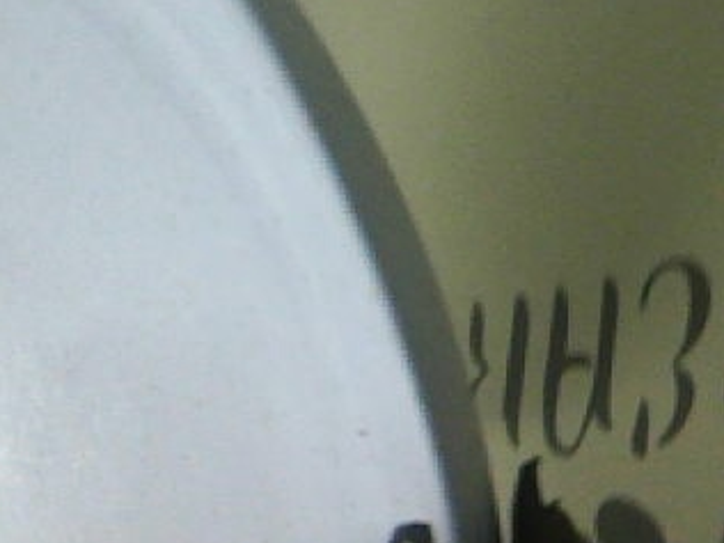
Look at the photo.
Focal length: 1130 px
The Euclidean distance from the surface at 161,431 to the surface at 184,491 measures 8 mm.
The distance from the camera to the surface at 280,3 is 107 mm.
In camera coordinates, the surface at 138,470 has a depth of 154 mm.
The straight-line distance between the surface at 601,498 and the surface at 60,214 is 103 mm.
Measured point to point, the surface at 244,507 and the surface at 138,470 are 21 mm apart.
Measured from the camera, the surface at 601,498 is 195 mm away.
The distance from the camera to the surface at 161,431 is 149 mm.
